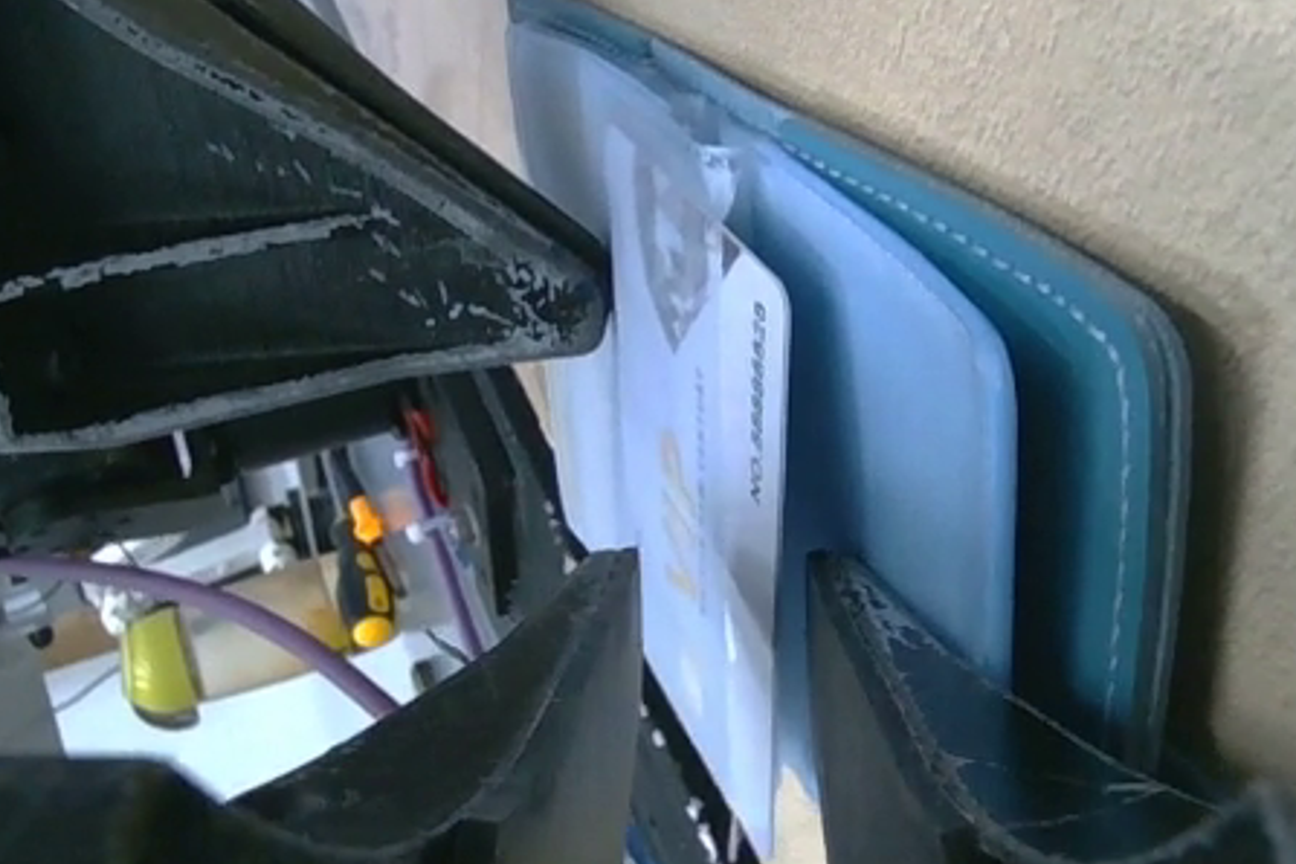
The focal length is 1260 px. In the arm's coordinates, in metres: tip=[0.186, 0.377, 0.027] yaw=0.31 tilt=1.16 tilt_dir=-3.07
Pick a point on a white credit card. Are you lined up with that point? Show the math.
White credit card: at (700, 302)
Going straight down, the gripper lands at: (753, 575)
Gap right in the image ≈ -0.017 m
Gap up in the image ≈ 0.028 m
Image right, in the arm's axes = (cos(yaw), sin(yaw)) = (cos(0.31), sin(0.31)) = (0.952, 0.305)
Image up, in the arm's axes = (-sin(yaw), cos(yaw)) = (-0.305, 0.952)
Move = gap right × image right + gap up × image up = -0.017 × (0.952, 0.305) + 0.028 × (-0.305, 0.952) = (-0.025, 0.021) m
New position = tip + move = (0.186, 0.377) + (-0.025, 0.021) = (0.161, 0.398) m
Length of the move = √((-0.025)² + 0.021²) = 0.033 m
Lined up (within 0.02 m)? 0.033 ≥ 0.02, so no
